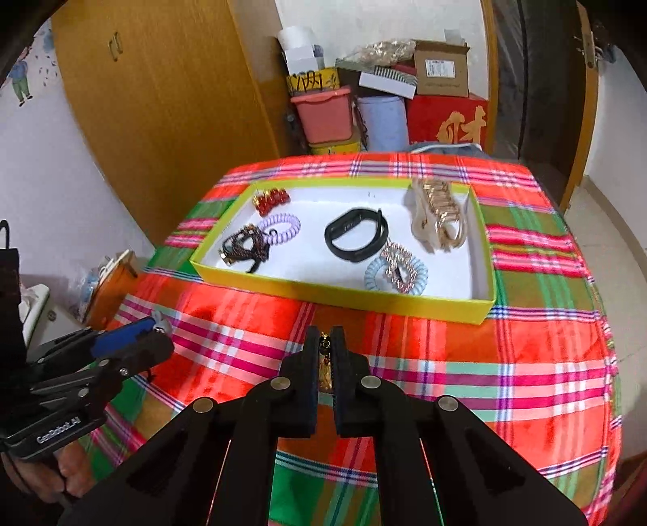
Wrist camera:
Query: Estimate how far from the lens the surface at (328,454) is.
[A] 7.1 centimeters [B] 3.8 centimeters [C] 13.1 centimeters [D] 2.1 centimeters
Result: [C] 13.1 centimeters
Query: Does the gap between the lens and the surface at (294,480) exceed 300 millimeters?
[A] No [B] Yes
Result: [A] No
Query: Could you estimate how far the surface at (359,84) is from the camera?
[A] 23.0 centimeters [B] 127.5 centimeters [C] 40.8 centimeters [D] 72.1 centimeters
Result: [D] 72.1 centimeters
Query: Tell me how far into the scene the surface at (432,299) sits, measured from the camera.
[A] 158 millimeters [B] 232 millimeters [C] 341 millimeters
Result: [A] 158 millimeters
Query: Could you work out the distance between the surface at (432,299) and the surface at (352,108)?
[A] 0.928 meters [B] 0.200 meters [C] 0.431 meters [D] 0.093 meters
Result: [A] 0.928 meters
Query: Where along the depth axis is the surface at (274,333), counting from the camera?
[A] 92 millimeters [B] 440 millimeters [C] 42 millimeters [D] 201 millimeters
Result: [D] 201 millimeters
